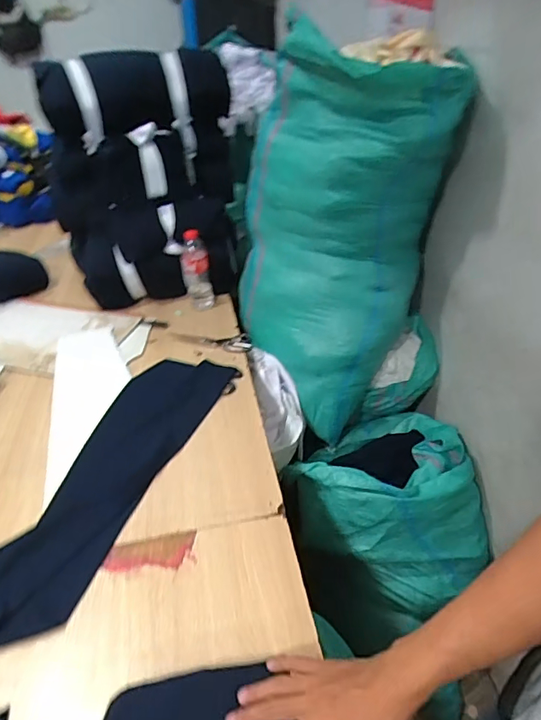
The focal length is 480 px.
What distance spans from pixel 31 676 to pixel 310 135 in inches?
40.65

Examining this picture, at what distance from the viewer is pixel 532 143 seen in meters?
0.881

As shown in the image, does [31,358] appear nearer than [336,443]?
Yes

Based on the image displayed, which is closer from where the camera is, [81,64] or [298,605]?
[298,605]

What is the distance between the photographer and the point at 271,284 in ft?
4.099

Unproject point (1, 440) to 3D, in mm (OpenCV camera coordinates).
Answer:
(-535, 159, 963)

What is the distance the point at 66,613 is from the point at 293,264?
85.6 cm

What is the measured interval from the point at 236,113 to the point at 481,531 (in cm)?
165.5

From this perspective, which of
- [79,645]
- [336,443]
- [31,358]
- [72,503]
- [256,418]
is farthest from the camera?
[336,443]

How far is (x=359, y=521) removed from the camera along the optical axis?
3.483 ft

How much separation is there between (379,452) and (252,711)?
2.705 ft

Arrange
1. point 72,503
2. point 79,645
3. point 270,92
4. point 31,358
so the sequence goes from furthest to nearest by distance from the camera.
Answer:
point 270,92
point 31,358
point 72,503
point 79,645

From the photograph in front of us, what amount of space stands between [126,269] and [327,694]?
108.2 cm

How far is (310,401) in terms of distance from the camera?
1.230m

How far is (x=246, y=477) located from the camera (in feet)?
2.812

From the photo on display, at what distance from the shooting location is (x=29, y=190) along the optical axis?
6.747 ft

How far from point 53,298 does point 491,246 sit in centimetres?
119.3

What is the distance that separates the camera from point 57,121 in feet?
4.448

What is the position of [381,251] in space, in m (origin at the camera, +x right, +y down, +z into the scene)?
(0.268, -0.261, 1.147)

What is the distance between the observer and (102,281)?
1.303 meters

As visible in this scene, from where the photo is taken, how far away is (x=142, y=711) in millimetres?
559

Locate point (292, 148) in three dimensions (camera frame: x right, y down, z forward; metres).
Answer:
(0.048, -0.463, 1.037)

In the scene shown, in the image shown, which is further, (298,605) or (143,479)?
(143,479)
